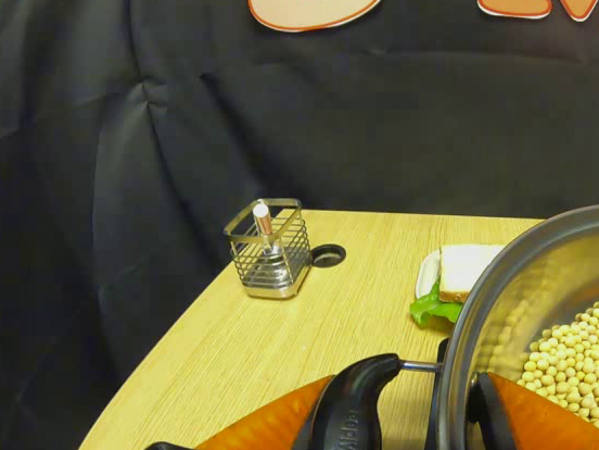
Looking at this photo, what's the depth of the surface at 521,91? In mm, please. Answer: Approx. 438 millimeters
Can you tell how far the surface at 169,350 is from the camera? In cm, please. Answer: Approx. 38.7 centimeters
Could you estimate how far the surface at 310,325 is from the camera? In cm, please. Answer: Approx. 39.0 centimeters
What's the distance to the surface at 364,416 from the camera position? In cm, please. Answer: Approx. 9.0 centimeters
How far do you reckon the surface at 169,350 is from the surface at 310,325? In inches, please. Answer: Approx. 7.3 inches
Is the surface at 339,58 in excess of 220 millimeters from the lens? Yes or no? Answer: Yes
